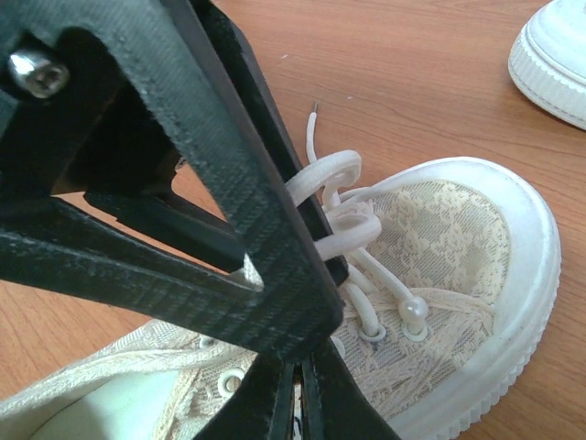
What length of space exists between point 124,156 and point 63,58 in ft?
0.18

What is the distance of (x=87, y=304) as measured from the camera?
0.21 meters

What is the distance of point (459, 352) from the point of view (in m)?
0.12

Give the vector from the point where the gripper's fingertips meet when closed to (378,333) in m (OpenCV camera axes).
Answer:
(0.028, 0.005, 0.028)

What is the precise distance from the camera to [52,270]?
0.06 m

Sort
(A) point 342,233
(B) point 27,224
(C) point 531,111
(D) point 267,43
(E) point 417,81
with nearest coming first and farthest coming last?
(B) point 27,224 → (A) point 342,233 → (C) point 531,111 → (E) point 417,81 → (D) point 267,43

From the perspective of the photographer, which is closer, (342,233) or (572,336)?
(342,233)

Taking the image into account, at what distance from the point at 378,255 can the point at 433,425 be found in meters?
0.07

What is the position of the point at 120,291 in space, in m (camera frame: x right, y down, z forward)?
(-0.030, 0.013, 0.063)

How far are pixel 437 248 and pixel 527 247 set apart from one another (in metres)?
0.03

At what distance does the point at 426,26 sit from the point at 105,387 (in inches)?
15.07

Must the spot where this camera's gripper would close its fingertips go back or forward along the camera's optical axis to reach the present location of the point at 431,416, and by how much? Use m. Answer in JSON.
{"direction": "forward", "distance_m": 0.018}

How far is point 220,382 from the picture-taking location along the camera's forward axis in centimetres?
11.1

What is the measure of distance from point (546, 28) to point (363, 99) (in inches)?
4.85

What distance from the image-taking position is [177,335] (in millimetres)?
120

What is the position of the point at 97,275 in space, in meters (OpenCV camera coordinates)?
(-0.034, 0.010, 0.061)

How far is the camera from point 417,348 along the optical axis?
0.12 meters

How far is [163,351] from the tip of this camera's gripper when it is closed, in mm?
48

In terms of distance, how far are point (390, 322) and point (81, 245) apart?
9.8 cm

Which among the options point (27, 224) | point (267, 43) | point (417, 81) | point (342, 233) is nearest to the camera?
point (27, 224)

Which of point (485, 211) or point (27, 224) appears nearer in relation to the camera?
point (27, 224)

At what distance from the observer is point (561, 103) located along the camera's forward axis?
0.22 metres

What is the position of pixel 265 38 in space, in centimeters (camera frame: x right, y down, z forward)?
(-3.0, -20.0, 39.5)

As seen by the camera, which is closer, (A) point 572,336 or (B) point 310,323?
(B) point 310,323

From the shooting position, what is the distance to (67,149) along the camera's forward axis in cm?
6.6

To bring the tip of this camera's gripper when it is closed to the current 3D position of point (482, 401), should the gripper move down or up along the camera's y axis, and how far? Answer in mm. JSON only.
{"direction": "down", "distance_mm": 28}

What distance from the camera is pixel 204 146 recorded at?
0.176ft
